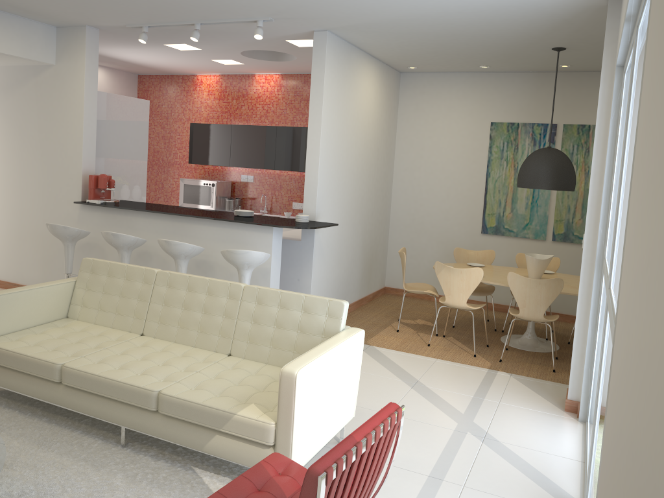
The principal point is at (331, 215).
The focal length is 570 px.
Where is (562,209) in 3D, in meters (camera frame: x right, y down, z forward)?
(2.95, -0.07, 7.36)

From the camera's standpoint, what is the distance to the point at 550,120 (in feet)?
24.2

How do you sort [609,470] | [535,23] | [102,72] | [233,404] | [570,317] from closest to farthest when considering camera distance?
1. [609,470]
2. [233,404]
3. [535,23]
4. [570,317]
5. [102,72]

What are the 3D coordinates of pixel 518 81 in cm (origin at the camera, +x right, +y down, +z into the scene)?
(244, -175, 752)

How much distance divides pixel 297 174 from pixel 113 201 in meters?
3.13

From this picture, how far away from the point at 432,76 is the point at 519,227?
2.39 m

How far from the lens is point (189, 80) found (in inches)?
382

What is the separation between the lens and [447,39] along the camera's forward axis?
6006mm

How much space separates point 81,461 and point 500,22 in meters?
4.73

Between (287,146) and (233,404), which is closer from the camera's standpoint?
(233,404)

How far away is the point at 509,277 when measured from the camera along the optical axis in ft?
18.3

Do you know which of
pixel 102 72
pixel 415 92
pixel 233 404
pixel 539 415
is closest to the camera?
pixel 233 404

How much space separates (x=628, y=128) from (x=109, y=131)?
6.03m

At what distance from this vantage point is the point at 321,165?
20.0 ft

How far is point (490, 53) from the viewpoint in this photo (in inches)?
257

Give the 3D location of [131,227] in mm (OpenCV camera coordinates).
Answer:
(-2198, 141, 6307)

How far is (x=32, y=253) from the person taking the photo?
6.98 m

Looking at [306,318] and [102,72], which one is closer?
[306,318]

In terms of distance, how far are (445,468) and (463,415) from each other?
2.75 feet

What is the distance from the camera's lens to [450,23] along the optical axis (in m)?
5.35

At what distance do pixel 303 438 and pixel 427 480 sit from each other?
85 centimetres

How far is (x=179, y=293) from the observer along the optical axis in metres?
4.25
